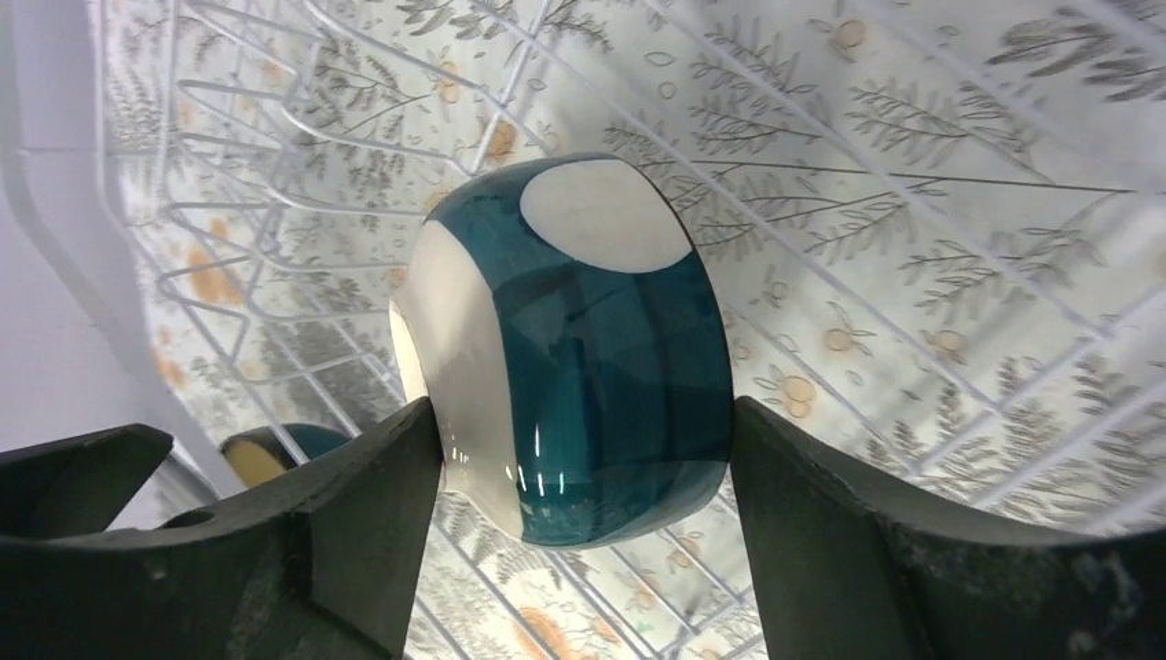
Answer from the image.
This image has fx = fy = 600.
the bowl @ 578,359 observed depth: 5 inches
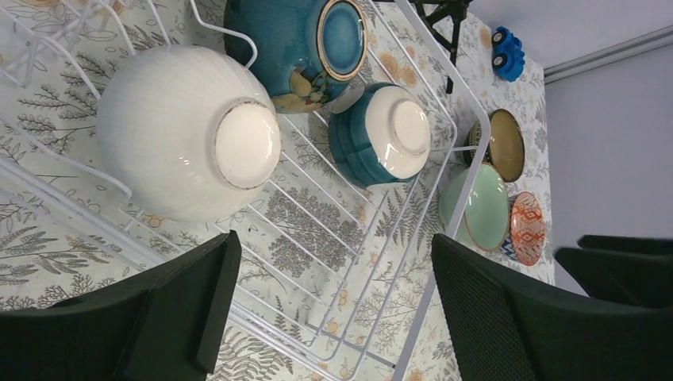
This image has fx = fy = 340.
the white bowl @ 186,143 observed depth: 7 inches
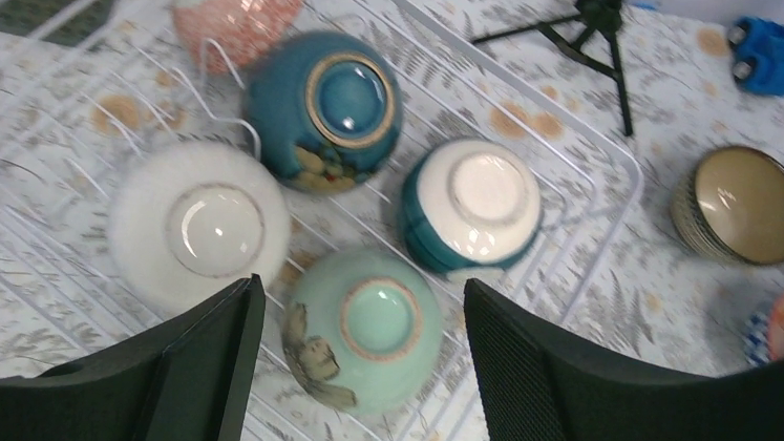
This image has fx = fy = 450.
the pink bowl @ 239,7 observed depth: 12 inches
